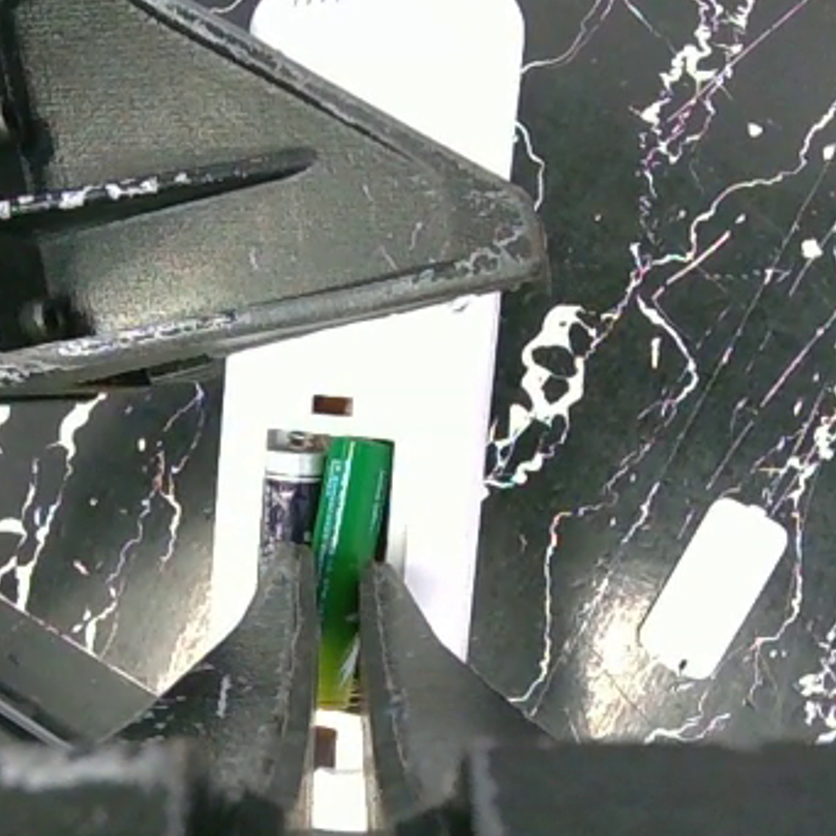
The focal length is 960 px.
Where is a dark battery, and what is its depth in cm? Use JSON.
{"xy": [290, 486], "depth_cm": 15.3}
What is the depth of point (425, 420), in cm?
15.2
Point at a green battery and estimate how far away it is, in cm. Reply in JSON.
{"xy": [354, 516], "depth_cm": 15.0}
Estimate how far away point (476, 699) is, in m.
0.091
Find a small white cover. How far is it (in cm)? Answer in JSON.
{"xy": [714, 589], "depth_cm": 32.9}
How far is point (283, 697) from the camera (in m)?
0.093
